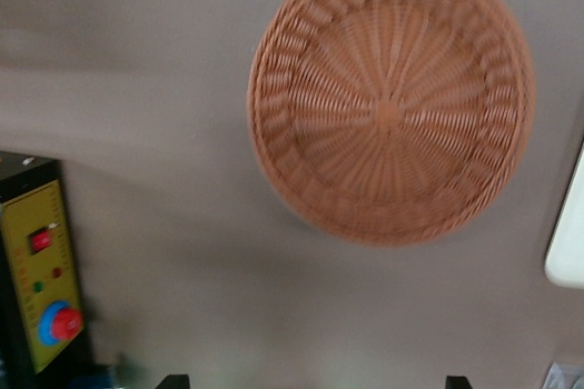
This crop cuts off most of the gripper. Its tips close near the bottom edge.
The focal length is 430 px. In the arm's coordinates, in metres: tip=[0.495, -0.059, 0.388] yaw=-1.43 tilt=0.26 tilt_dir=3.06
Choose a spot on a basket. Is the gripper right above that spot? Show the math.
Basket: pixel (389, 105)
Going straight down, the gripper lands at: (358, 158)
Error right in the image: about 0.035 m
Error up in the image: about 0.061 m
Image right, in the arm's axes = (cos(yaw), sin(yaw)) = (cos(-1.43), sin(-1.43)) = (0.140, -0.990)
Image up, in the arm's axes = (-sin(yaw), cos(yaw)) = (0.990, 0.140)
Move = error right * image right + error up * image up = 0.035 * (0.140, -0.990) + 0.061 * (0.990, 0.140) = (0.065, -0.026) m
Goal = tip + move = (0.495, -0.059) + (0.065, -0.026) = (0.560, -0.085) m
Distance to move = sqrt(0.065^2 + (-0.026)^2) = 0.070 m
Lined up (within 0.02 m)? 0.070 >= 0.02, so no
